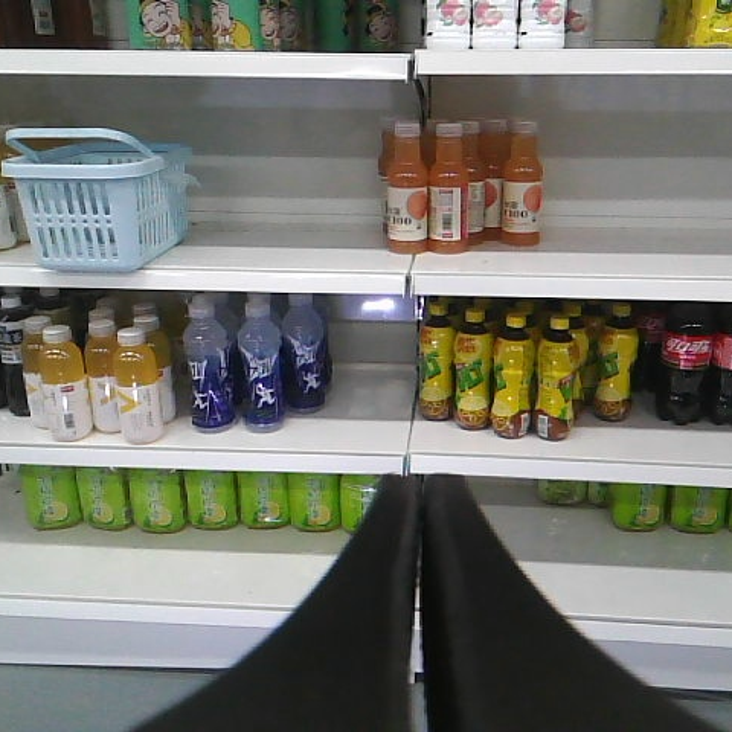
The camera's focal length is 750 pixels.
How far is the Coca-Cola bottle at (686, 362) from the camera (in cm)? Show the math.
Actual size ≈ 7.7 cm
Edges: (660, 359), (708, 366)
Apparent size = √((708 - 660)² + (366 - 359)²) = 49 px
Distance from the camera = focal length × actual size / apparent size = 750 × 7.7 / 49 = 117.9 cm
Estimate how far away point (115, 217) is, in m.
1.040
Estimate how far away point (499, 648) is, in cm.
7.2
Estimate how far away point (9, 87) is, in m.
1.368
